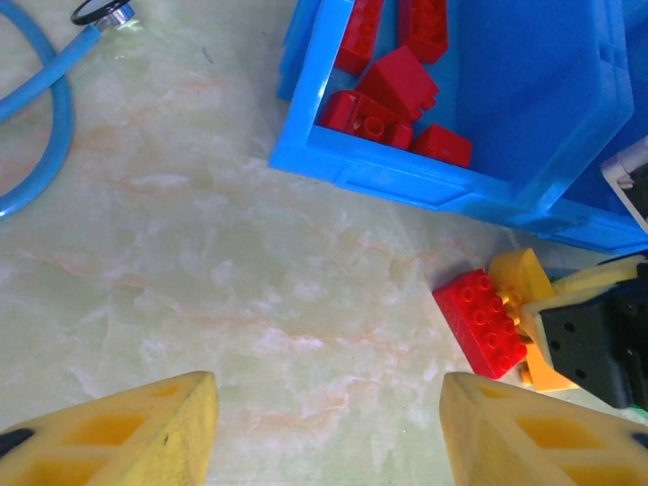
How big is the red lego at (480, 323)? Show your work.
Actual span ≈ 6.5 cm
Edges: (456, 278), (506, 371)
Span in pixels = sqrt((506 - 456)^2 + (371 - 278)^2) = 106 px
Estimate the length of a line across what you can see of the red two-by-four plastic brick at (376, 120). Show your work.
Actual span ≈ 5.9 cm
Edges: (327, 104), (412, 133)
Span in pixels = sqrt((412 - 327)^2 + (133 - 104)^2) = 90 px
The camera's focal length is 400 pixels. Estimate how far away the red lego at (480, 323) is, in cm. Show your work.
Distance = focal length * actual span / span in pixels = 400 * 6.5 / 106 = 24.5 cm
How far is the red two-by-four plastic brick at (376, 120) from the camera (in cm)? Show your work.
Distance = focal length * actual span / span in pixels = 400 * 5.9 / 90 = 26.2 cm
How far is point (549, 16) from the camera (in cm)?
23.5
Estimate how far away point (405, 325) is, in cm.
25.4
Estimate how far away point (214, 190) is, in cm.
23.2
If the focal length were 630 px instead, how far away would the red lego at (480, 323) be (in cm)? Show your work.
Distance = focal length * actual span / span in pixels = 630 * 6.5 / 106 = 38.6 cm
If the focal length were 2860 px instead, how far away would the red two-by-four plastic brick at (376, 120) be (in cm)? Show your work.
Distance = focal length * actual span / span in pixels = 2860 * 5.9 / 90 = 187.5 cm
